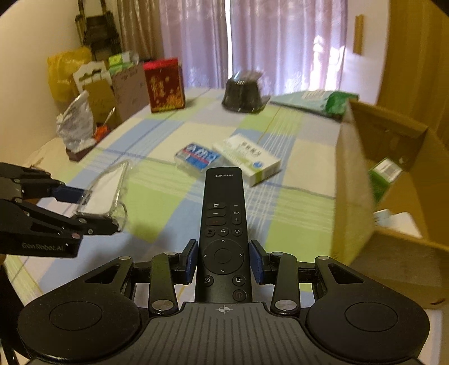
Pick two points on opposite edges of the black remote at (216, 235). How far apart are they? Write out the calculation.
True span ≈ 3.4 cm
Opposite edges: (199, 235), (247, 235)
Span in the image = 247 - 199 = 48 px
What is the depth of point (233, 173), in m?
0.199
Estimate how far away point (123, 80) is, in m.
1.041
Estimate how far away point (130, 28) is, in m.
1.326
